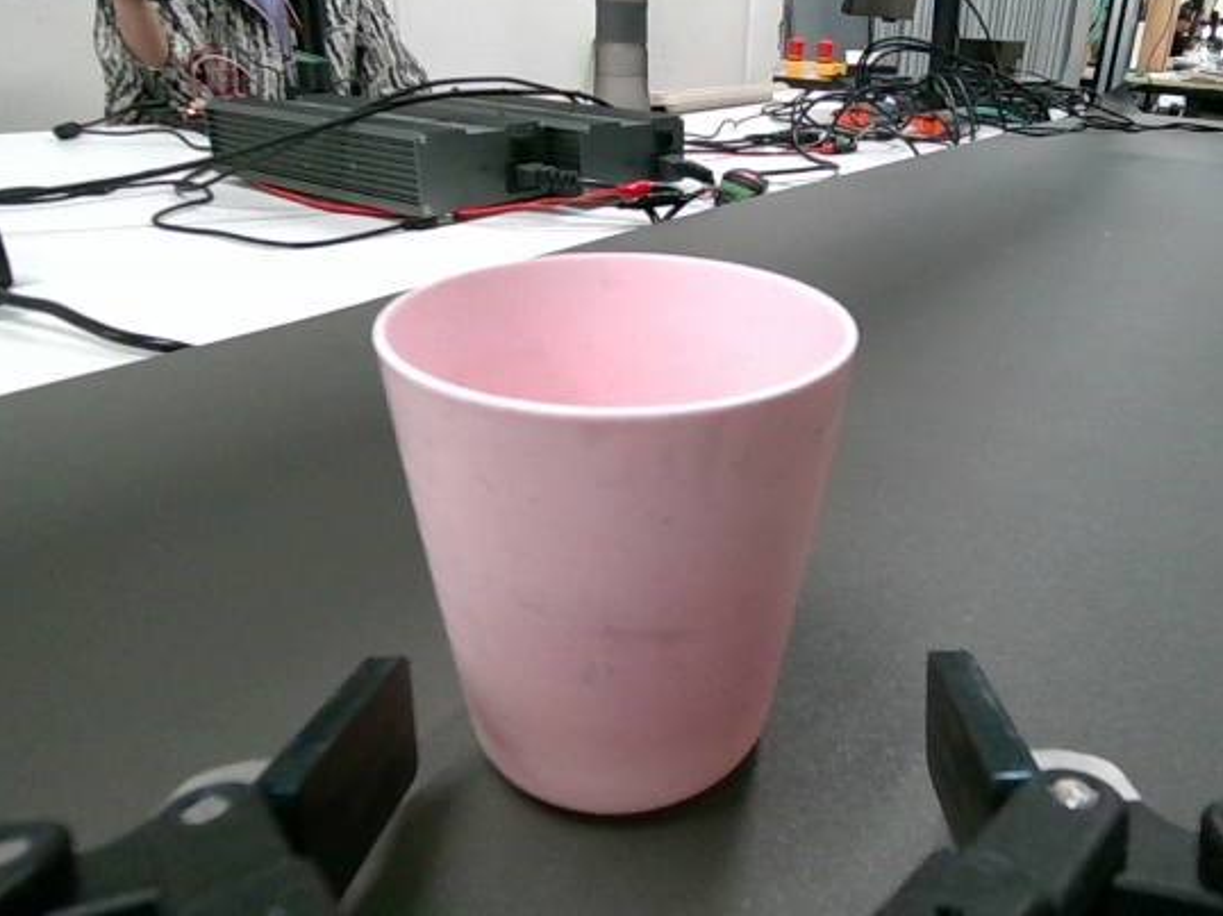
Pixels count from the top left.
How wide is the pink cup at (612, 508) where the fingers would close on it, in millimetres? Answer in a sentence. Measured across, the pink cup at (612, 508) comes to 63 mm.
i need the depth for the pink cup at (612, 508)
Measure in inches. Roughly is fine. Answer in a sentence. The depth of the pink cup at (612, 508) is 5 in.
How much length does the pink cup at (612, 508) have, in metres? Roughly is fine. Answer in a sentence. The physical length of the pink cup at (612, 508) comes to roughly 0.10 m.
